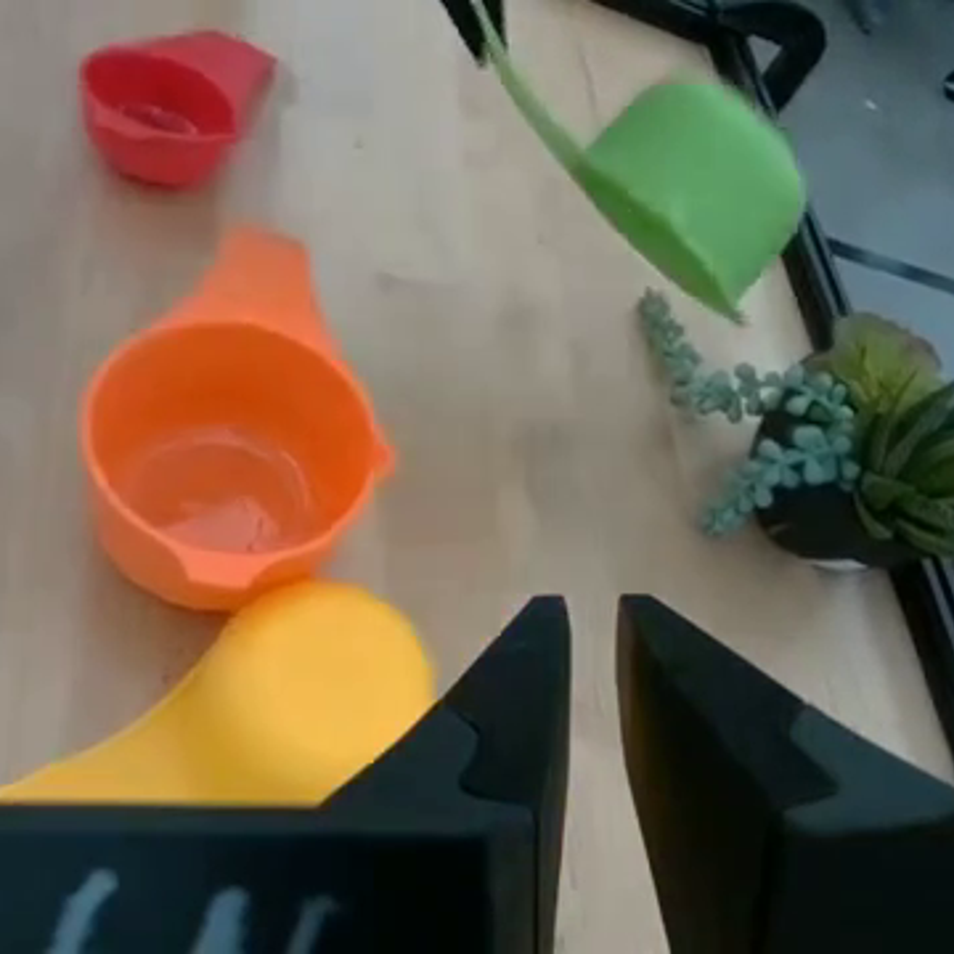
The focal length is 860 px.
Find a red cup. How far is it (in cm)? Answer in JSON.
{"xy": [173, 88], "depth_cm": 34.6}
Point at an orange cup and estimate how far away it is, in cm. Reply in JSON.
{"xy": [239, 459], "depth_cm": 29.1}
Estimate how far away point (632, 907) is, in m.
0.274
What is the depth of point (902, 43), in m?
3.233
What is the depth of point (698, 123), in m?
0.269
